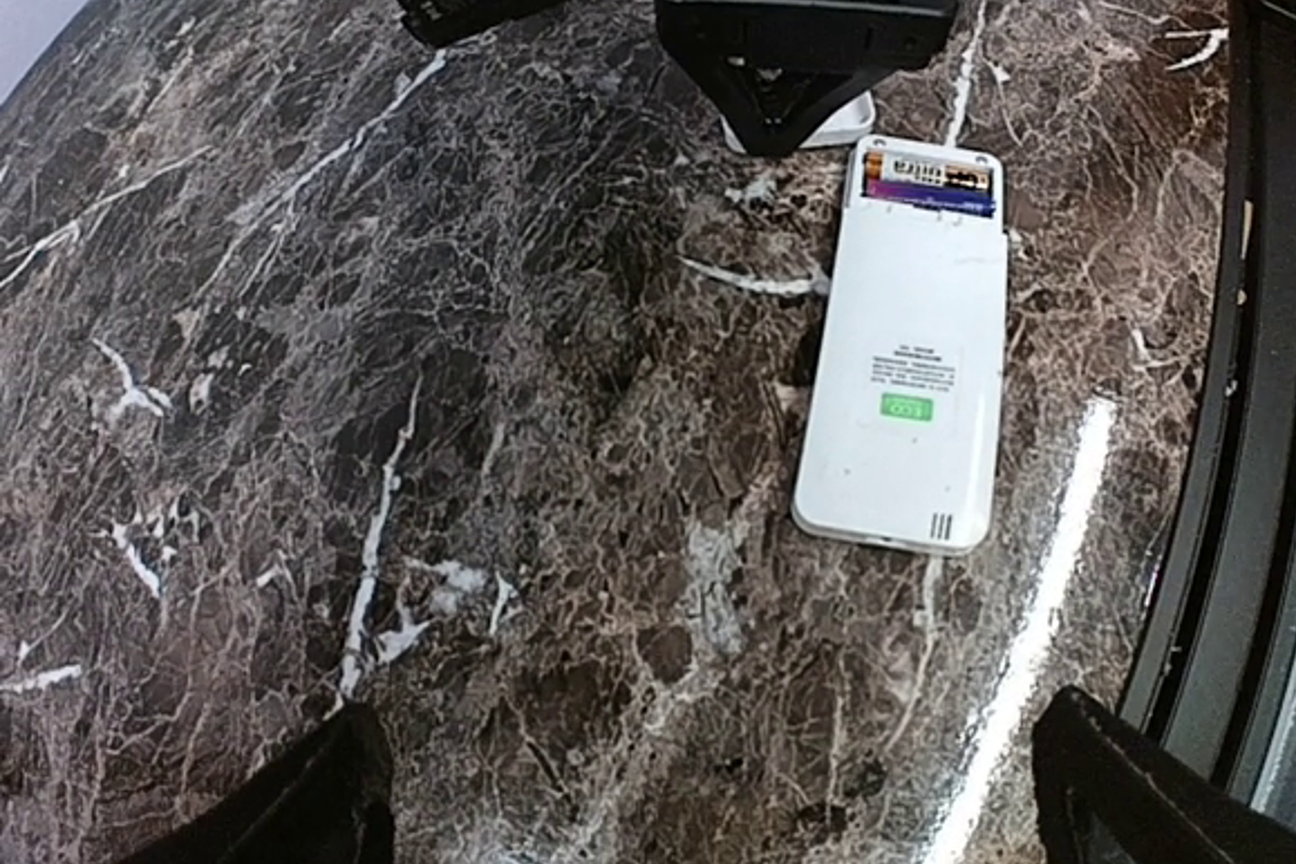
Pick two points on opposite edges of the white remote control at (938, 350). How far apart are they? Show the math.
Physical size ≈ 5.4 cm
Opposite edges: (824, 331), (1003, 361)
Size in the image = √((1003 − 824)² + (361 − 331)²) = 181 px
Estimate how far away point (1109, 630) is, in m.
0.192
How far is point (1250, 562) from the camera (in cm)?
19.2
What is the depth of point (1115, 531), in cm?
20.4
